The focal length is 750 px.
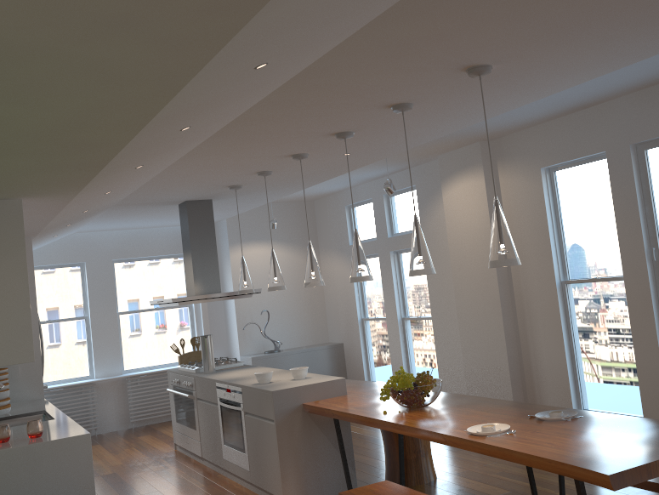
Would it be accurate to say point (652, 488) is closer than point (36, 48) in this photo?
No

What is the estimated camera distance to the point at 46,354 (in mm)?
9443

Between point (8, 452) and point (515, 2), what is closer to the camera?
point (515, 2)

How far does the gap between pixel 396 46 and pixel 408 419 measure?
7.45 feet

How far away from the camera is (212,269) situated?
7621mm

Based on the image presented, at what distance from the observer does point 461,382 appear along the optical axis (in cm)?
781

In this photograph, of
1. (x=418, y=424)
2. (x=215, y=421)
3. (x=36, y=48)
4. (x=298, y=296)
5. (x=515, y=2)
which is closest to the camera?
(x=36, y=48)

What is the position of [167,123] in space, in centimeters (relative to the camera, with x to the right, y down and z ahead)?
(-70, -54, 326)

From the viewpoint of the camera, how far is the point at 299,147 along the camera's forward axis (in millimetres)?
5328

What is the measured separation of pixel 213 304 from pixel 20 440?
559cm

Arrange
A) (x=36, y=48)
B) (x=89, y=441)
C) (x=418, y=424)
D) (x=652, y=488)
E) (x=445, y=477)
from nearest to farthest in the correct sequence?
(x=36, y=48) < (x=652, y=488) < (x=418, y=424) < (x=89, y=441) < (x=445, y=477)

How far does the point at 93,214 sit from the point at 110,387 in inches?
122

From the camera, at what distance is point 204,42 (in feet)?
6.93

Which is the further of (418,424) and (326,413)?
(326,413)

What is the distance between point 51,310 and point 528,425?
721 centimetres

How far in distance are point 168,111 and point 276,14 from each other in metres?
1.03

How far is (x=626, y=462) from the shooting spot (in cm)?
305

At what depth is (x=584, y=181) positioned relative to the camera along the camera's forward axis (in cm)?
623

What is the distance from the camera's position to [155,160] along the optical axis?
4629 mm

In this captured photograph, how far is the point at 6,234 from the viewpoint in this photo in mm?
4541

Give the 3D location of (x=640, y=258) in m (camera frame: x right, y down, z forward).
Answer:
(2.34, 0.09, 5.64)

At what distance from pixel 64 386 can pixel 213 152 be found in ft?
17.3

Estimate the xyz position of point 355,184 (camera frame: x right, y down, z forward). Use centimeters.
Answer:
(32, -78, 920)
